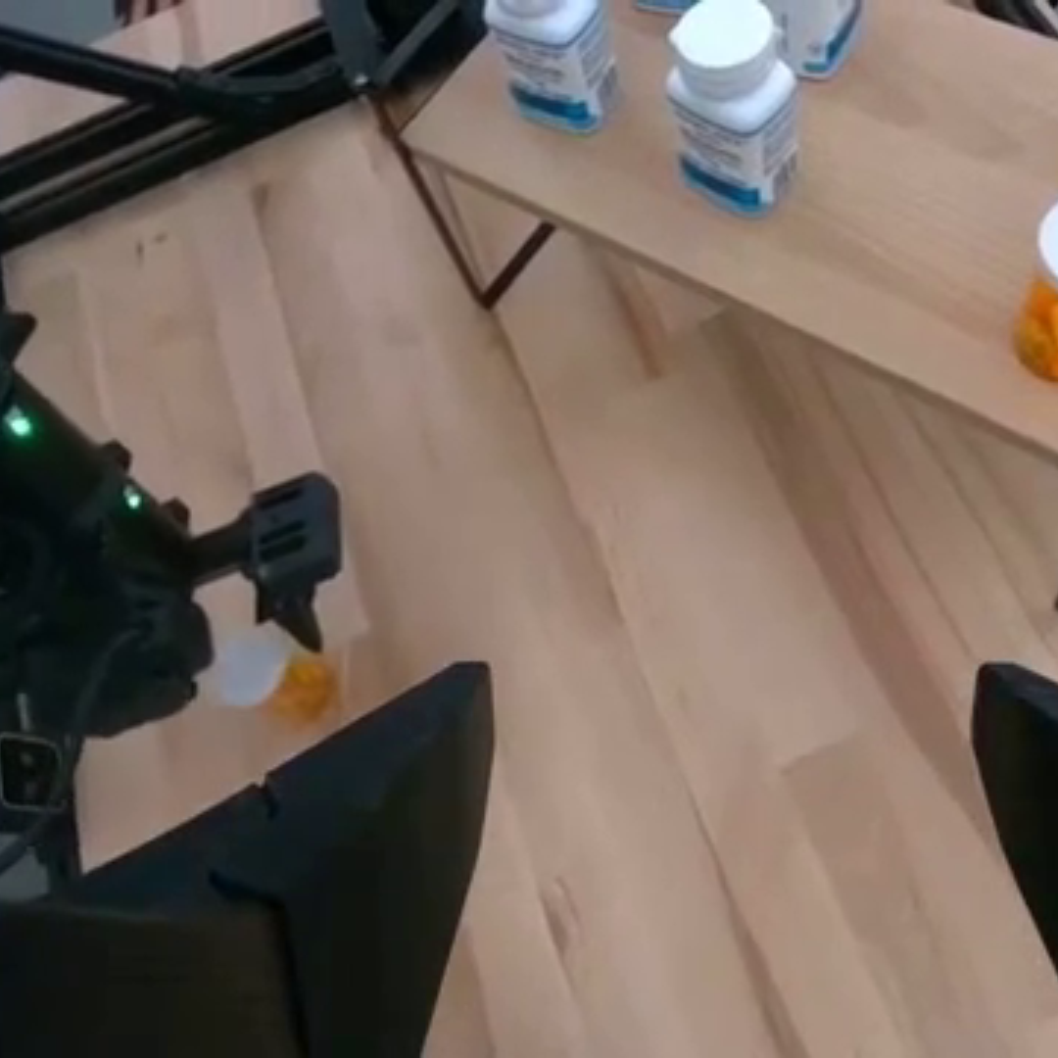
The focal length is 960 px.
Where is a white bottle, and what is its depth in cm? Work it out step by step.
Location: (730, 77)
Edge pixels: (674, 107), (794, 107)
Span in the image = 794 - 674 = 120 px
Real span ≈ 5.0 cm
Depth = focal length · real span / span in the image = 960 · 5.0 / 120 = 40.0 cm
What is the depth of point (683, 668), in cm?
51.8
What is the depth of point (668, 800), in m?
0.493
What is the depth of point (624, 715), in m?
0.513
